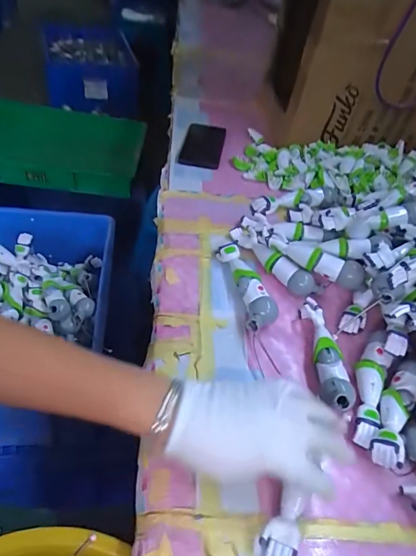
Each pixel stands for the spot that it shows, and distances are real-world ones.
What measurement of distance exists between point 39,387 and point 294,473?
0.708ft

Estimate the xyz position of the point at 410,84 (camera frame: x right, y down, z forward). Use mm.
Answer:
(361, -345, 728)

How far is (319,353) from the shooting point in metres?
0.475

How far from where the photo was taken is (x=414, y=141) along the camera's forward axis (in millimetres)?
824

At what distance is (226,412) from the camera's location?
0.332 m

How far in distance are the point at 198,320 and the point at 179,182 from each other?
33.0 cm

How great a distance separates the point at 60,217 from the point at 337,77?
0.595 metres

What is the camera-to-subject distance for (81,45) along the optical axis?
2020mm

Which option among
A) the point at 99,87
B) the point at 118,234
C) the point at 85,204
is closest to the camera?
the point at 118,234

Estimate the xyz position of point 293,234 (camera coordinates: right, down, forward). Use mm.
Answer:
(130, -65, 622)

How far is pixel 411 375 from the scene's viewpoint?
0.460m

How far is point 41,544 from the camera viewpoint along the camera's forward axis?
1.161 feet

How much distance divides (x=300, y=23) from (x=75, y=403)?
0.914 metres

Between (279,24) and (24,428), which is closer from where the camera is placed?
(24,428)

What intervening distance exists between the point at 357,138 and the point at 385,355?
1.646 feet

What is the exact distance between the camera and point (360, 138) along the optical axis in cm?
80.9

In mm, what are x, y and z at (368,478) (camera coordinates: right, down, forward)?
(158, 196, 400)

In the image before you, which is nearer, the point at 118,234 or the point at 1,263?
the point at 1,263

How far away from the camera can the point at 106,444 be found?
77.0cm

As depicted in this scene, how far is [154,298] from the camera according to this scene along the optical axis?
529 mm

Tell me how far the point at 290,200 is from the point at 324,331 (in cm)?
27.3

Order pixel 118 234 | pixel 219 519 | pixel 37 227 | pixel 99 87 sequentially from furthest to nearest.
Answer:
1. pixel 99 87
2. pixel 118 234
3. pixel 37 227
4. pixel 219 519

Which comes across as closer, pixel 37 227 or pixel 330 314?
pixel 330 314
